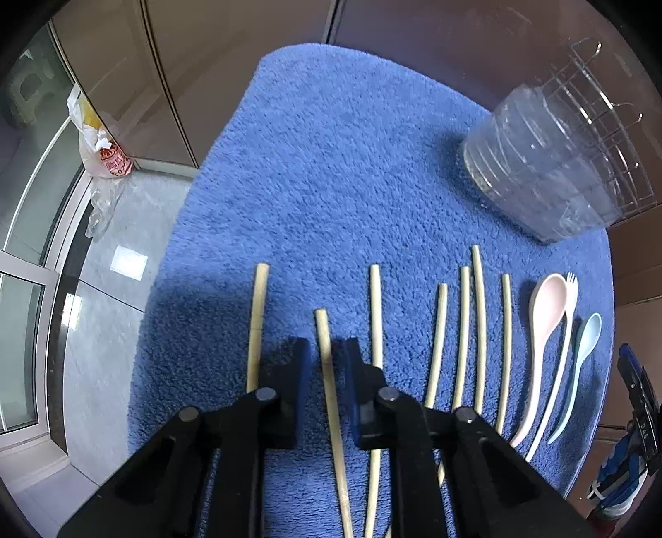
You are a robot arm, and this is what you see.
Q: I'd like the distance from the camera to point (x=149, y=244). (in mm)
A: Depth: 535 mm.
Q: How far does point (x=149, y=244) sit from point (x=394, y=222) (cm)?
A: Best guess: 63.6 cm.
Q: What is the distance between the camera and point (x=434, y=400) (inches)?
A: It's about 5.2 in away.
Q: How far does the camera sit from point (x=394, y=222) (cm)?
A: It's roughly 14.9 cm from the lens.
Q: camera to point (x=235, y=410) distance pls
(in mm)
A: It's roughly 68 mm from the lens.
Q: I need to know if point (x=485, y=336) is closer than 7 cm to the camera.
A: no
